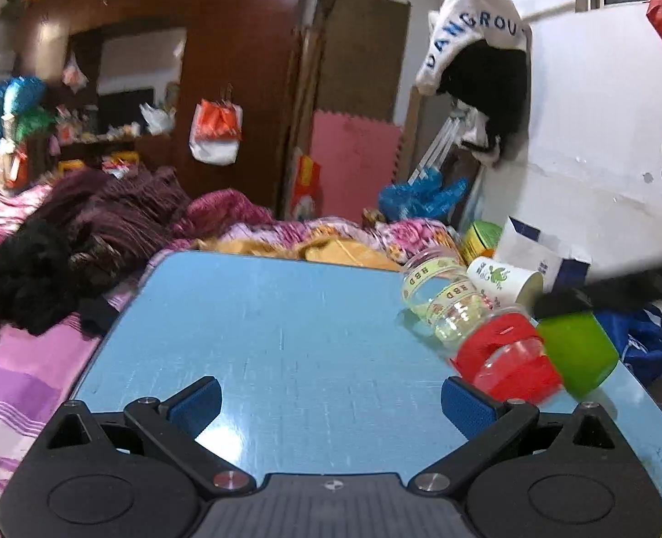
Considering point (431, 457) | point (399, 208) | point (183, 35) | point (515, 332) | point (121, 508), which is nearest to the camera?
point (121, 508)

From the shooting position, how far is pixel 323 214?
2.806 metres

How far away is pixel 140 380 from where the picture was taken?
196mm

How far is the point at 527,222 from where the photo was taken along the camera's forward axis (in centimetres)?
114.1

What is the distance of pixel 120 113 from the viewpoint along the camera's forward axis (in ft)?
7.337

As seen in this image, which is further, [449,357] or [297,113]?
[297,113]

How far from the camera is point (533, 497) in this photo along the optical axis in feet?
0.146

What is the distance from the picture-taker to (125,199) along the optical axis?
963mm

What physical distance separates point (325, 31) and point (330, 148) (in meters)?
1.054

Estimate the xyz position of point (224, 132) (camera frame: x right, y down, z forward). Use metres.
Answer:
(-0.705, -0.932, 2.093)

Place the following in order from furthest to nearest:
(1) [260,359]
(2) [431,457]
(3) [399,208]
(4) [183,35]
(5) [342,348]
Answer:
(4) [183,35] > (3) [399,208] > (5) [342,348] > (1) [260,359] > (2) [431,457]

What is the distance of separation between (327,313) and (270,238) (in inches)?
36.62

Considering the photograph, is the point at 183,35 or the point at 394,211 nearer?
the point at 394,211

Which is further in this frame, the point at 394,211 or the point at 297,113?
the point at 297,113

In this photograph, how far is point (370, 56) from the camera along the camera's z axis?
2441 mm

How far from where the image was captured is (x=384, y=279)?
398 millimetres

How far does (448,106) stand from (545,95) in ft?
4.239

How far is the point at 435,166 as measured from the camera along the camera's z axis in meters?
1.792

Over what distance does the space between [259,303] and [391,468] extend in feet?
0.618

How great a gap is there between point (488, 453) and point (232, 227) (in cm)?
119.9

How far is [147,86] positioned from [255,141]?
1.289m

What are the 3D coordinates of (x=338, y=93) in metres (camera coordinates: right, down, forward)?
(0.065, -1.442, 2.541)

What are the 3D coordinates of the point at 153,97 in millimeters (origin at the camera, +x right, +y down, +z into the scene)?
(-1440, -1446, 2281)
